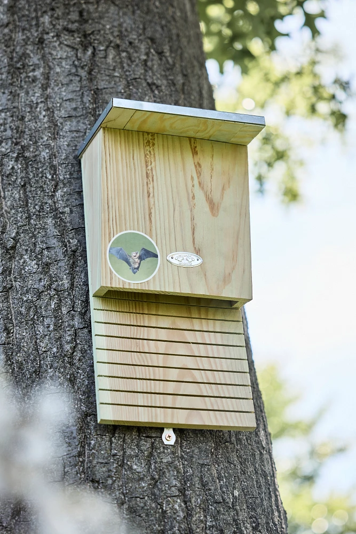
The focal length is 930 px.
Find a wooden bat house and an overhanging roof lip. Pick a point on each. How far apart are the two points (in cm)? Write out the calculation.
Wooden bat house: pixel (169, 264), depth ≈ 132.1 cm
Overhanging roof lip: pixel (170, 111), depth ≈ 131.8 cm
Offset across the image ≈ 21.7 cm
Depth offset = 132.1 - 131.8 = 0.3 cm
Straight-line distance = sqrt(offset across the image^2 + depth offset^2) = sqrt(21.7^2 + 0.3^2) = 21.7 cm
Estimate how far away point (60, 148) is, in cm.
147.5
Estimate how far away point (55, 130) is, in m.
1.492
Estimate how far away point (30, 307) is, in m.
1.345
